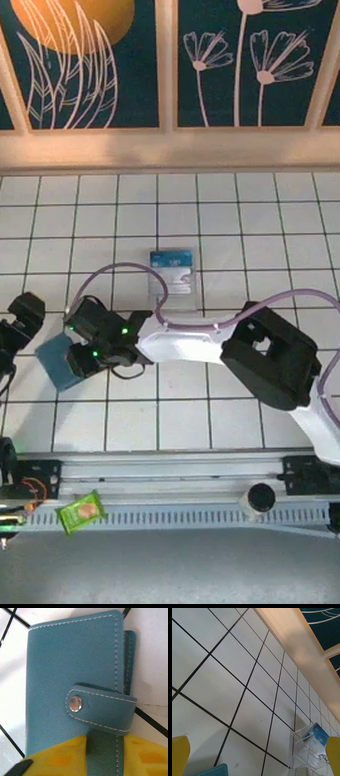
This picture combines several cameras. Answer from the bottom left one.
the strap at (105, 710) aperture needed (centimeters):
2
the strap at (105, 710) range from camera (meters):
0.08
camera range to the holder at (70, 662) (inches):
4
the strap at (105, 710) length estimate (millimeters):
38
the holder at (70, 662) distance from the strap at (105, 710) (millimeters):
36
